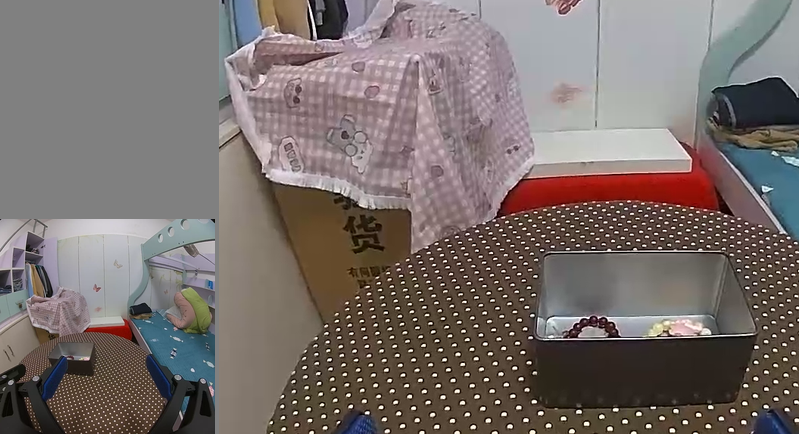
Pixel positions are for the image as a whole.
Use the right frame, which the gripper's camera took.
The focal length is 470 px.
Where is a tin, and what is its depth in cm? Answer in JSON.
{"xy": [642, 374], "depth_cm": 30.2}
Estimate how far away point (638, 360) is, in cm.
29.3
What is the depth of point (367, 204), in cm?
89.2
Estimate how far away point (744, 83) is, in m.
1.56
